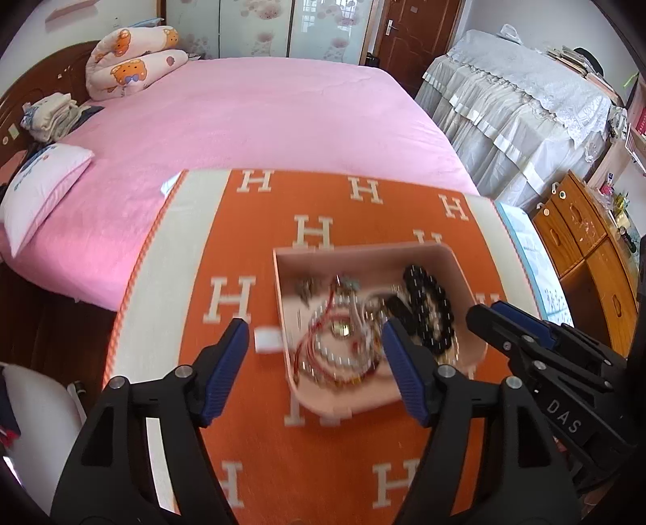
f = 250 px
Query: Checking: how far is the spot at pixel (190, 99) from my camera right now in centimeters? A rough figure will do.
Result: 79
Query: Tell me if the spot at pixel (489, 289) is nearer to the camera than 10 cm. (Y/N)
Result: N
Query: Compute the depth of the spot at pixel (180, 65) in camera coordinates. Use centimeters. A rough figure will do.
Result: 119
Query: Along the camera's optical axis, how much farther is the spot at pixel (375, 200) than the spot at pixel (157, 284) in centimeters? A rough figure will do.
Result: 11
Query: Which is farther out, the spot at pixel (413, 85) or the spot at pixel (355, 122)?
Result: spot at pixel (413, 85)
